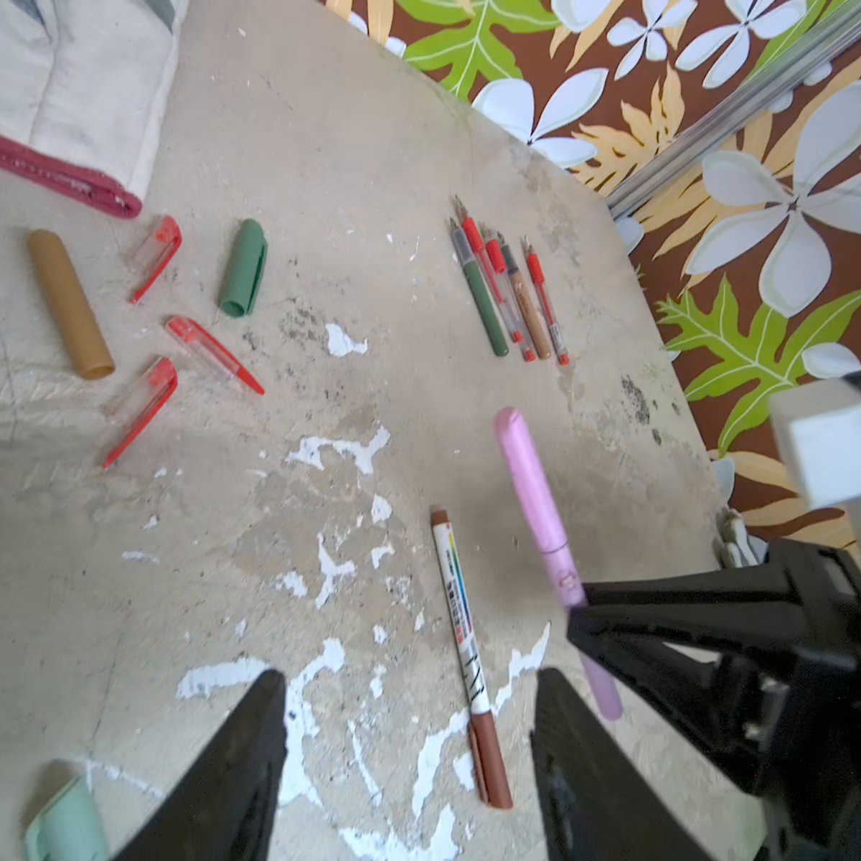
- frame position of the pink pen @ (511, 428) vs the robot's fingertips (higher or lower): higher
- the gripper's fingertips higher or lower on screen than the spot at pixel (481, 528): lower
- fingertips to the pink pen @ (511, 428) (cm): 11.4
